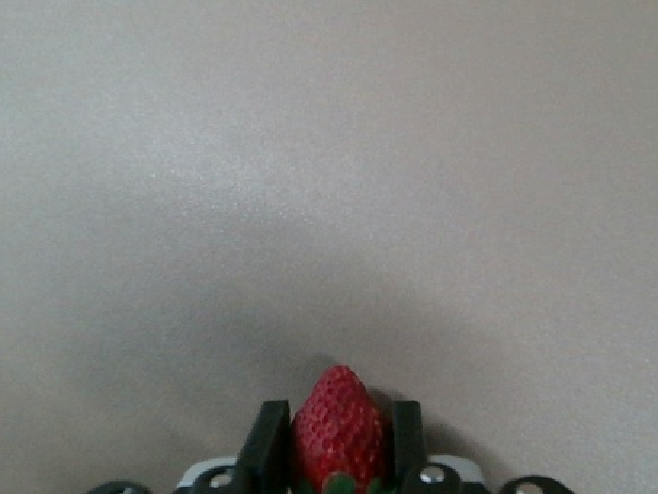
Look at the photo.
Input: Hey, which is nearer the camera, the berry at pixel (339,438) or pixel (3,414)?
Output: The berry at pixel (339,438) is closer.
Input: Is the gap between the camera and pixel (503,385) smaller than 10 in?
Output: Yes
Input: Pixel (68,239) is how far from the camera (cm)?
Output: Around 21.0 cm.
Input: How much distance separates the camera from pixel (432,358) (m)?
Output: Roughly 0.166 m.
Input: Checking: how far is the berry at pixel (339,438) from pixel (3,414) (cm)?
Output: It's about 12.6 cm.
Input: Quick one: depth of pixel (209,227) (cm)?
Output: Somewhere near 19.7 cm.
